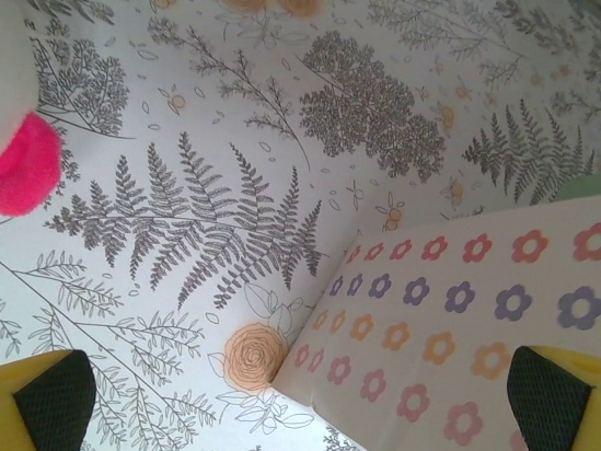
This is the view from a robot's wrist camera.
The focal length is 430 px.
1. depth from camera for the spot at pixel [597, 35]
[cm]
41.4 centimeters
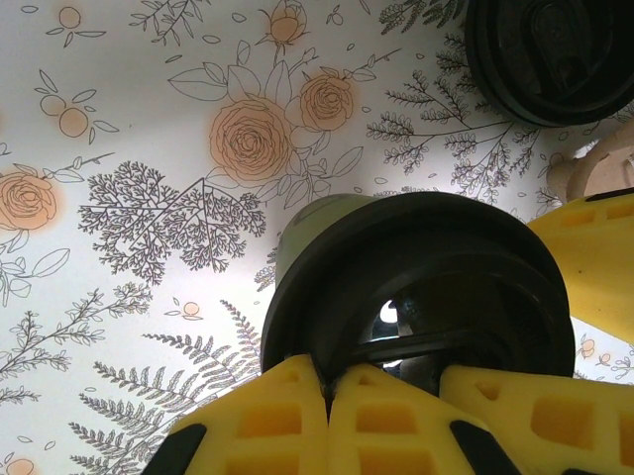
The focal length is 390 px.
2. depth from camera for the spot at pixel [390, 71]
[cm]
19.1 centimeters
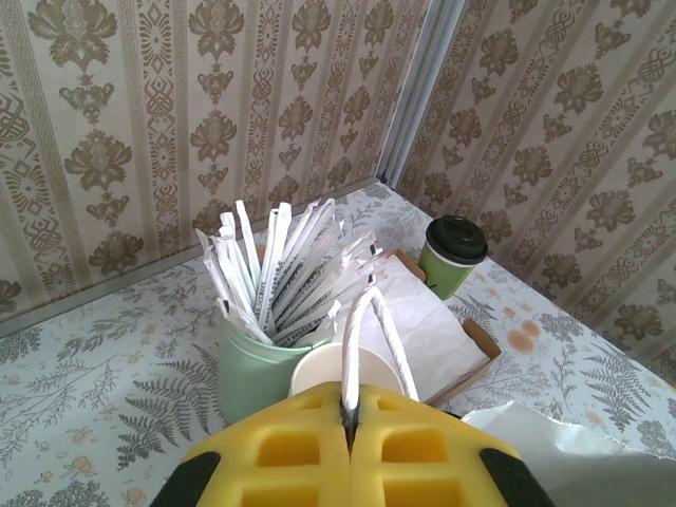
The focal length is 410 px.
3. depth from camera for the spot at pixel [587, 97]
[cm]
61.0 centimeters
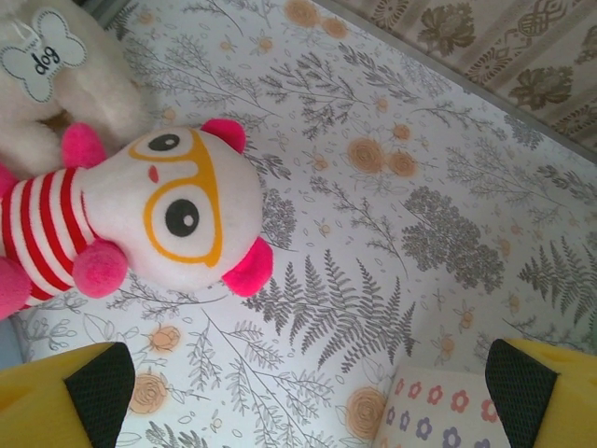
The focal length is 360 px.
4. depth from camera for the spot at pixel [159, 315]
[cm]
27.9 centimeters
